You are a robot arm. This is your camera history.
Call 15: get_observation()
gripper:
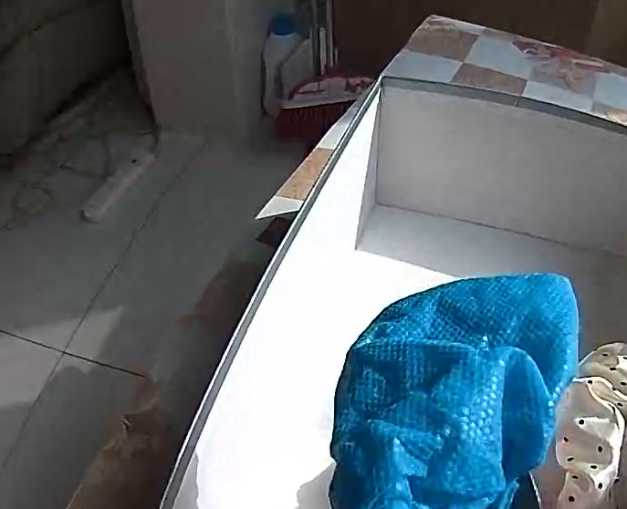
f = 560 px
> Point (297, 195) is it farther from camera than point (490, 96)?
Yes.
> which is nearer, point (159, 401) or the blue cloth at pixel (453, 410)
blue cloth at pixel (453, 410)
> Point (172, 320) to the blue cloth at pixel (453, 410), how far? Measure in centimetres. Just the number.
99
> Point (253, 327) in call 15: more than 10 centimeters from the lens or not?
Yes.
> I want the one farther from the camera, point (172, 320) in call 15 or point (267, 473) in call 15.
point (172, 320) in call 15
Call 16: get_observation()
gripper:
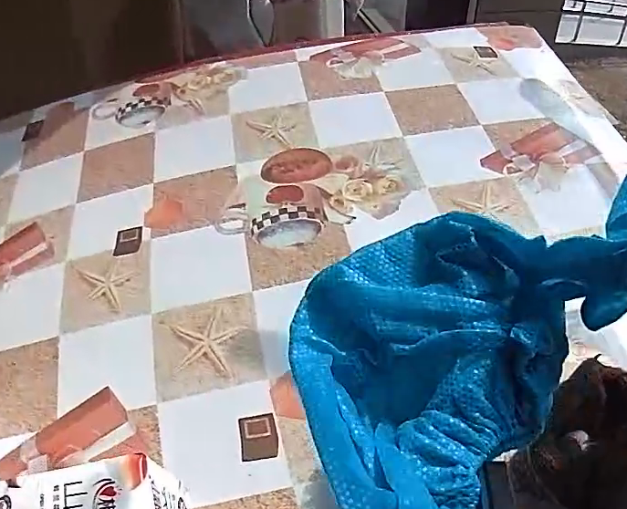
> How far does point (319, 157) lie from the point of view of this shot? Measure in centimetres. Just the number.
43
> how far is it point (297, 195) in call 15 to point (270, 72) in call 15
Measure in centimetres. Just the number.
107
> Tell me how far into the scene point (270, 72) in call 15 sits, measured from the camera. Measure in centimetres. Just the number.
137
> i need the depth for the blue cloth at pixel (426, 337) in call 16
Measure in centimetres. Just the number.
12
